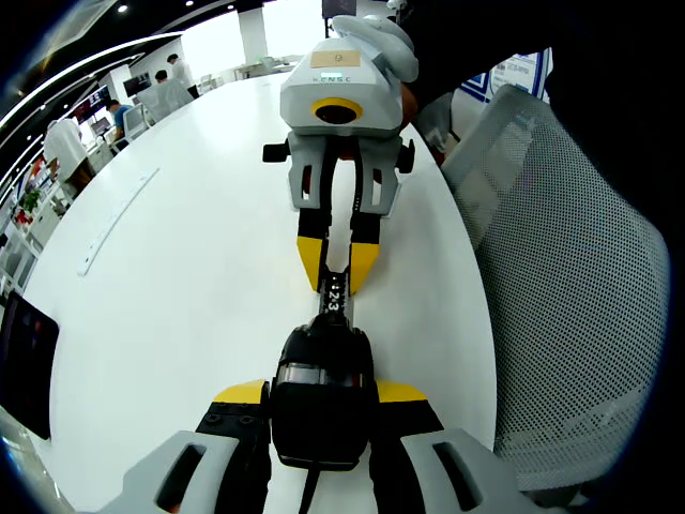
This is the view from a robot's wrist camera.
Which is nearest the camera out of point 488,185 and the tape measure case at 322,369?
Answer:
The tape measure case at 322,369
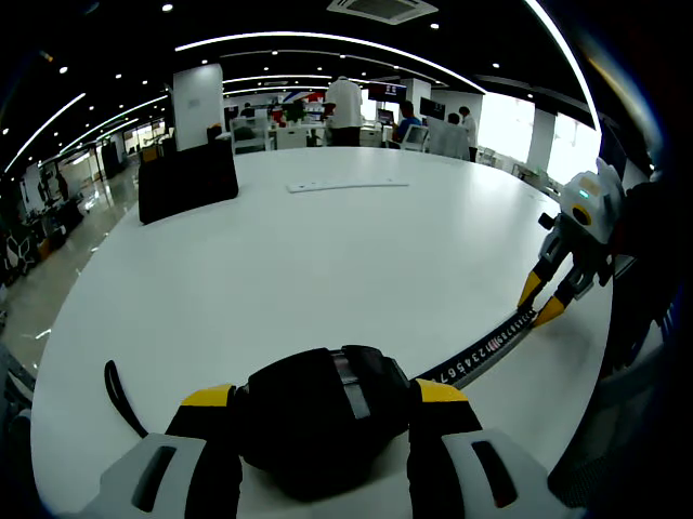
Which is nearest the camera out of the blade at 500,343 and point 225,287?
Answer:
The blade at 500,343
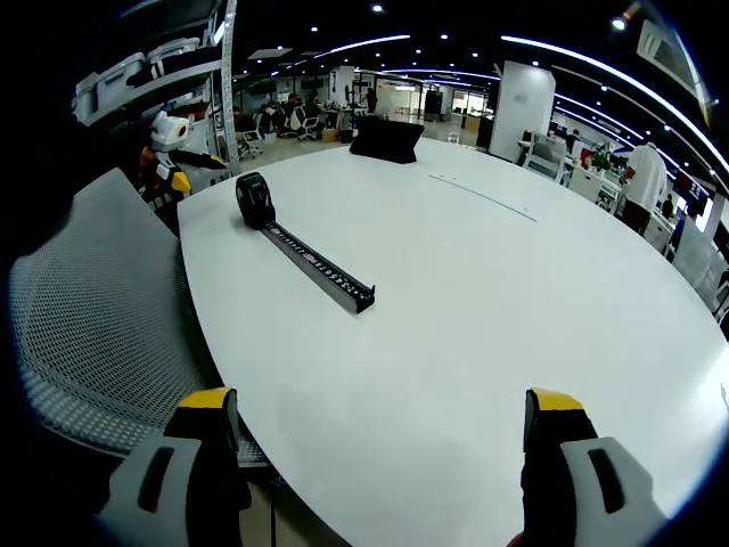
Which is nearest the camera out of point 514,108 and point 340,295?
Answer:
Point 340,295
